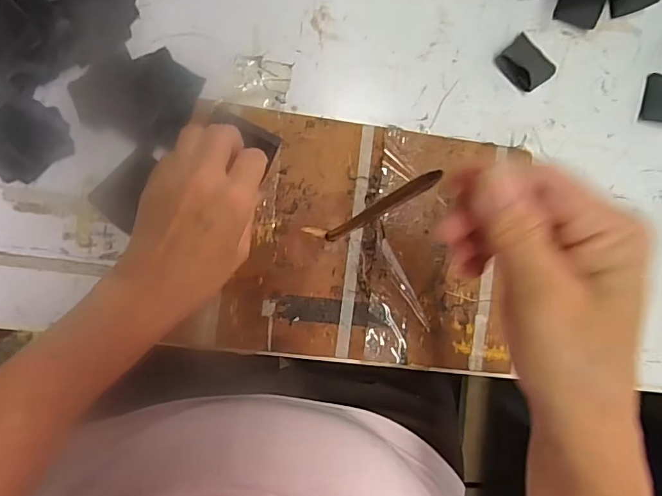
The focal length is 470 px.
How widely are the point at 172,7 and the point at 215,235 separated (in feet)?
0.67

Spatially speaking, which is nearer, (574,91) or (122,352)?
(122,352)

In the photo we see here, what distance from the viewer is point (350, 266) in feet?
1.17

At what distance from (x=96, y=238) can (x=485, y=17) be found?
355mm

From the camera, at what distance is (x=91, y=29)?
12.91 inches

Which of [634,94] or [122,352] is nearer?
[122,352]

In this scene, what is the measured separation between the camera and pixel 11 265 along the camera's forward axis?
1.095ft

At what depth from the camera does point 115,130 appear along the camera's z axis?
340mm

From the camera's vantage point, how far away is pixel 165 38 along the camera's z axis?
0.35m

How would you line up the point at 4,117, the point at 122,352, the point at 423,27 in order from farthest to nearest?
the point at 423,27 > the point at 4,117 > the point at 122,352

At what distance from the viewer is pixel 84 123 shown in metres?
0.34

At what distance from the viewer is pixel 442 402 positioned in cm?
42.4

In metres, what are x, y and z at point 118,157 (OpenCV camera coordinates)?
(-0.157, -0.067, 0.342)

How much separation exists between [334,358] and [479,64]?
26.3 cm

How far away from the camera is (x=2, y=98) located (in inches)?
12.76

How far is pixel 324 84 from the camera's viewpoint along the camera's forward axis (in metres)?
0.37

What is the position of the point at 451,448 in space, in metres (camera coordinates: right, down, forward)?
(0.107, 0.178, 0.429)

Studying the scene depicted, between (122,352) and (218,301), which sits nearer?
(122,352)

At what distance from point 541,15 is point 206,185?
32.3cm

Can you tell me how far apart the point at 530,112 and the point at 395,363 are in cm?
23.6

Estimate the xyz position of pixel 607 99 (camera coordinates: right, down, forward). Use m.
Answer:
(0.235, -0.127, 0.399)

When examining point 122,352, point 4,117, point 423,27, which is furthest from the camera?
point 423,27
